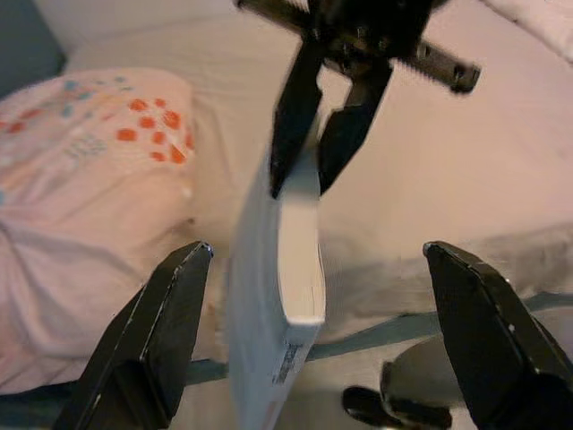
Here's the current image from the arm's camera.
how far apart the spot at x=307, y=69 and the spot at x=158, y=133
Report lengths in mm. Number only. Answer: 511
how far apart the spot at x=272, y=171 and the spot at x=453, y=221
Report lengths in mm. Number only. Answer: 520
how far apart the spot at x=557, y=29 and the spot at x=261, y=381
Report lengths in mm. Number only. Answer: 1161
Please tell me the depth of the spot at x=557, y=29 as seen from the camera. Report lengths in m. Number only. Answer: 0.931
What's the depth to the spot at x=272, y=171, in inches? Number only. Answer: 6.5
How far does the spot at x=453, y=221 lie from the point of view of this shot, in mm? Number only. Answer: 604
